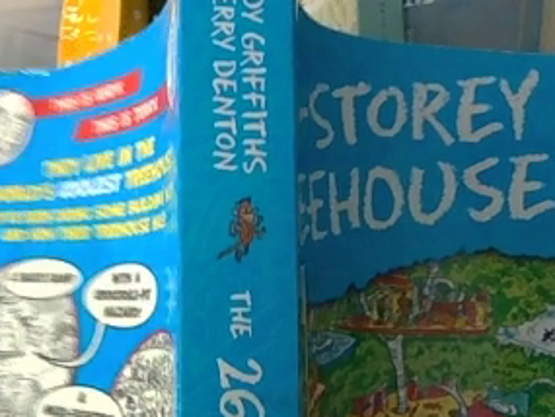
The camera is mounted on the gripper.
Which object, the blue book @ (407,318) or pixel (184,248), has more distance to the camera? Tell me briefly. the blue book @ (407,318)
depth of pixel (259,199)
I need it in cm. Tell me briefly. Around 9.7cm.
Along the viewing direction, how far away is pixel (351,10), in cm? Tell me briefly. Approximately 21.4cm.
Distance of pixel (522,170) from the lens, in cm? Tell me briefly. 14.5cm.
is pixel (518,149) nearer to camera compared to pixel (195,252)
True or false? false
how about pixel (462,332), is it farther than 20cm from the camera
True or false? false
